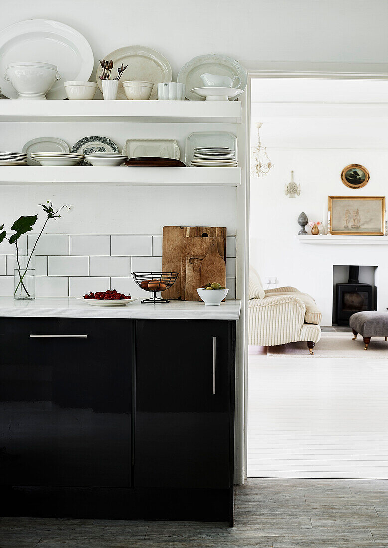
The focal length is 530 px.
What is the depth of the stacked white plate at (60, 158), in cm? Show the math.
Edge pixels: (31, 158), (83, 158)
Physical span ≈ 25.9 cm
Span in pixels = 83 - 31 = 52 px
Distance from the camera = focal length × physical span / span in pixels = 530 × 25.9 / 52 = 264.0 cm
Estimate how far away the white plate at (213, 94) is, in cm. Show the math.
Edge pixels: (190, 91), (243, 91)
Physical span ≈ 26.1 cm
Span in pixels = 243 - 190 = 53 px
Distance from the camera = focal length × physical span / span in pixels = 530 × 26.1 / 53 = 261.0 cm
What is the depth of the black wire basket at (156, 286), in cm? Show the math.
Edge pixels: (131, 275), (178, 275)
Physical span ≈ 23.7 cm
Span in pixels = 178 - 131 = 47 px
Distance from the camera = focal length × physical span / span in pixels = 530 × 23.7 / 47 = 267.3 cm
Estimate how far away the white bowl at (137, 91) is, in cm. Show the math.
Edge pixels: (122, 84), (153, 84)
Physical span ≈ 15.7 cm
Span in pixels = 153 - 122 = 31 px
Distance from the camera = focal length × physical span / span in pixels = 530 × 15.7 / 31 = 268.4 cm
